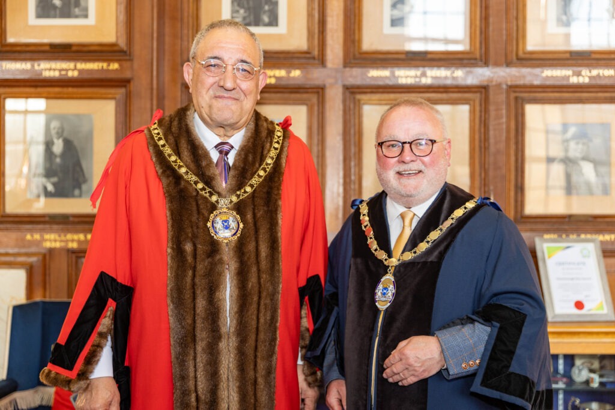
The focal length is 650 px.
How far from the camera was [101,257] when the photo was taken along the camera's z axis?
2.32 m

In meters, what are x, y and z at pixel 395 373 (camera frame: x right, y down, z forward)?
(0.28, 0.54, 2.11)

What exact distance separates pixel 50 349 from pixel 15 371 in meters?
0.19

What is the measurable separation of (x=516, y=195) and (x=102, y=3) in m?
2.54

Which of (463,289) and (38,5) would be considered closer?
(463,289)

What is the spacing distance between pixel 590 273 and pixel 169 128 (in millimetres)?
2338

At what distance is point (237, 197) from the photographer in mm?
2414

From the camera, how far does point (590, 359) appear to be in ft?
10.7

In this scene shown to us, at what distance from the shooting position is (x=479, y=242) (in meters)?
2.17

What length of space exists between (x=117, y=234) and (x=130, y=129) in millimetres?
1418

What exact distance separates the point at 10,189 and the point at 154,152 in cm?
167

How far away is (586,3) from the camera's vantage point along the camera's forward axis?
361 cm

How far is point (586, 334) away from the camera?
315cm

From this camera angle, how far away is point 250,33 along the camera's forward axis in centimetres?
250

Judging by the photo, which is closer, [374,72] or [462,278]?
[462,278]

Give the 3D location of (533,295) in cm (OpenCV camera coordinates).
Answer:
(72, 29, 206)

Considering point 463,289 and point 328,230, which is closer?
point 463,289

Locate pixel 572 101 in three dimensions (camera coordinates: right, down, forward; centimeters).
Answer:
(148, -58, 364)

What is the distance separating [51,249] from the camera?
12.0ft

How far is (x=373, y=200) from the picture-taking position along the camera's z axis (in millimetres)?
2521

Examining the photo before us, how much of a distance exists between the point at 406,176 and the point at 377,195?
0.29 meters
